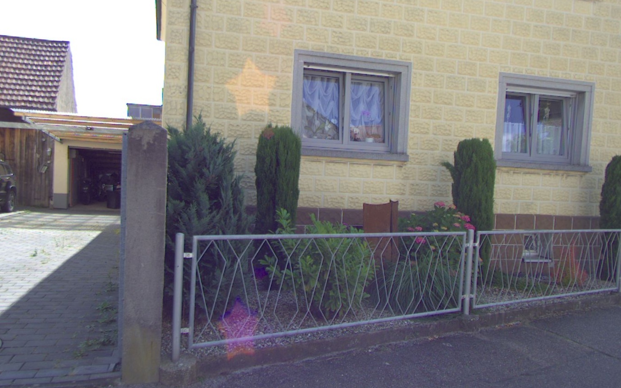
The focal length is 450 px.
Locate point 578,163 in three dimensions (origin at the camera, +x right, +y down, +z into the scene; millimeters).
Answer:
(4581, -506, 8333)

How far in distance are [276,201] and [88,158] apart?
76.0ft

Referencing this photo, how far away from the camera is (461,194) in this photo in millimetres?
6758

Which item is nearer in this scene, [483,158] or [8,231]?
[483,158]

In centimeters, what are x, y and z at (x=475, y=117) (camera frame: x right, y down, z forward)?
(266, -119, 770)

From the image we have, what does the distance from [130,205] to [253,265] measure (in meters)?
3.06

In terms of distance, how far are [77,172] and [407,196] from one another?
64.0 ft

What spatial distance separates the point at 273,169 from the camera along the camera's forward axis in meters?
5.63

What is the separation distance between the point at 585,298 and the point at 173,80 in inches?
239

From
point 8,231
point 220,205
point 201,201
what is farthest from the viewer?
point 8,231

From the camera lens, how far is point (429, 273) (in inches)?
197

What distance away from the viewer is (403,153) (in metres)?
7.27

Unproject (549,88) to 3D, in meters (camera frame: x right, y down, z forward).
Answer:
(4.13, -1.77, 8.41)

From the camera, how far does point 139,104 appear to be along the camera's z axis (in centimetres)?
3476

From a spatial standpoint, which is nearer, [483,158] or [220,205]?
[220,205]

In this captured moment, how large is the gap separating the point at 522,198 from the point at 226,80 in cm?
534

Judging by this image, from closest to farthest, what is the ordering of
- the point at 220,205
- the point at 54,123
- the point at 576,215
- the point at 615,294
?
the point at 220,205
the point at 615,294
the point at 576,215
the point at 54,123

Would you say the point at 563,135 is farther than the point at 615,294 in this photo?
Yes

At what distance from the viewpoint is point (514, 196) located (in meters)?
8.06

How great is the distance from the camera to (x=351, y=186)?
705 cm

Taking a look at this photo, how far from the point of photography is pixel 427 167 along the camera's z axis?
7.49 meters

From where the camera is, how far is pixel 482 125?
777cm

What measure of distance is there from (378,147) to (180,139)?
390 centimetres
